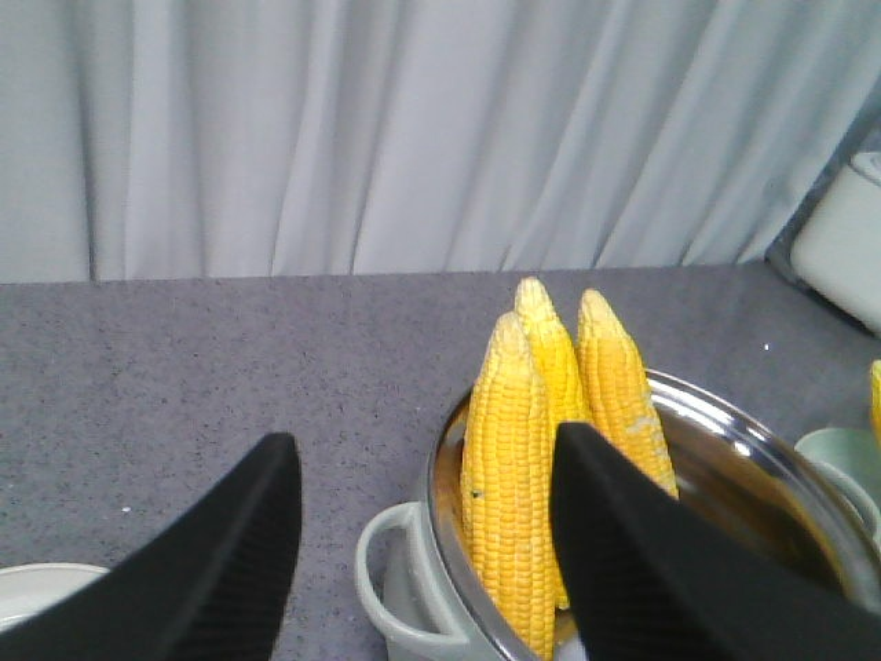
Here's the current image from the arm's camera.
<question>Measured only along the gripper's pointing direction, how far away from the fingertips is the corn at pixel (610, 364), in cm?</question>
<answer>26.0 cm.</answer>
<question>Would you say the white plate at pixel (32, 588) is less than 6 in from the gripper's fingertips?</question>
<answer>Nope.</answer>
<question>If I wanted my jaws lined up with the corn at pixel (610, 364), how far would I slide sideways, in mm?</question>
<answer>114 mm to the right.</answer>
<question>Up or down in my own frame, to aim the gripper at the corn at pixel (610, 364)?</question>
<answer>Down.</answer>
